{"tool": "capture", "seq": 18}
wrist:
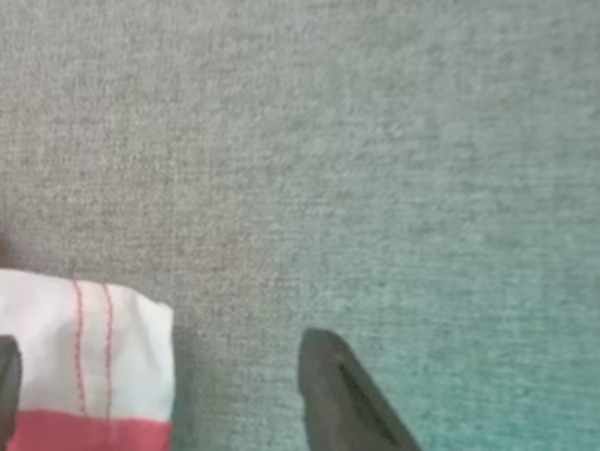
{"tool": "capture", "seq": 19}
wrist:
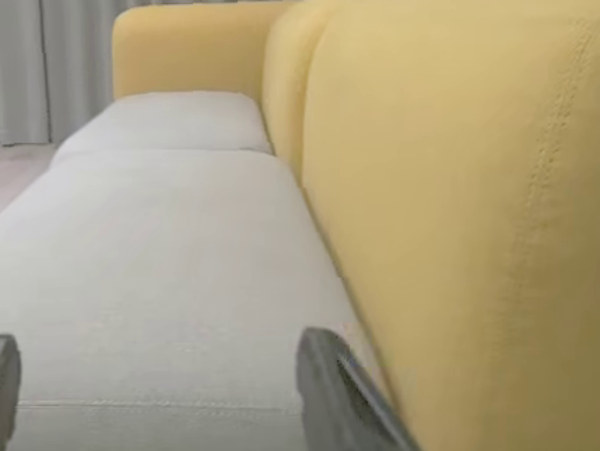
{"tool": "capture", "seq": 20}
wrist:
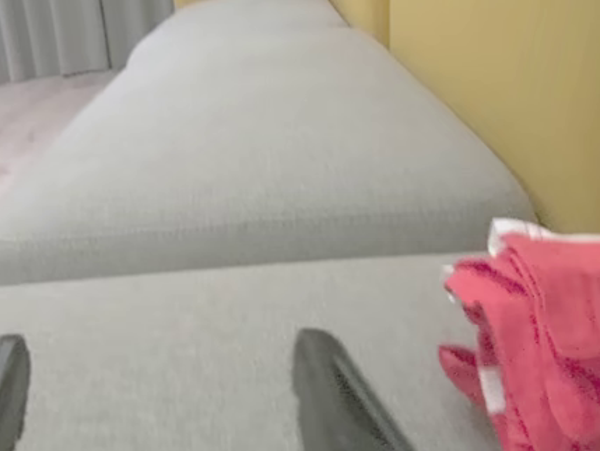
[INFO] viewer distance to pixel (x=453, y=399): 303 millimetres.
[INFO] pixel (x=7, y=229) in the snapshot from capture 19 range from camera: 1009 millimetres.
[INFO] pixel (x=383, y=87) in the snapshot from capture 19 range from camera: 896 millimetres.
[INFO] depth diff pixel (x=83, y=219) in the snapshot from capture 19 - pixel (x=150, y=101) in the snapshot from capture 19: -1476 millimetres.
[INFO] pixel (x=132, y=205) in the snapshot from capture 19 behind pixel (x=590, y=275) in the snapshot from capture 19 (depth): 584 millimetres.
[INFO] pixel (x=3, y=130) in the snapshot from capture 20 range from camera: 2632 millimetres.
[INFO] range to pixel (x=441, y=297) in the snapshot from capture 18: 120 millimetres.
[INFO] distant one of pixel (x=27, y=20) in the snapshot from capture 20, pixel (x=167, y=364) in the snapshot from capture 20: Pixel (x=27, y=20) in the snapshot from capture 20.
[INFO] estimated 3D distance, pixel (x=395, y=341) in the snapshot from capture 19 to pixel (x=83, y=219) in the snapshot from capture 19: 536 millimetres.
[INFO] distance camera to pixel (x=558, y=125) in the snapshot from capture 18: 124 millimetres.
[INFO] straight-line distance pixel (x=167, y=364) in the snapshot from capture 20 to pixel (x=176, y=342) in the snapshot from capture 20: 24 millimetres.
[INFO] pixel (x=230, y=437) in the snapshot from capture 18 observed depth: 121 millimetres.
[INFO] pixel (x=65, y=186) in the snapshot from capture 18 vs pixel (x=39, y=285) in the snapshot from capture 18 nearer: Pixel (x=39, y=285) in the snapshot from capture 18.
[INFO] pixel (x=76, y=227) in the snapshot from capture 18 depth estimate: 134 millimetres.
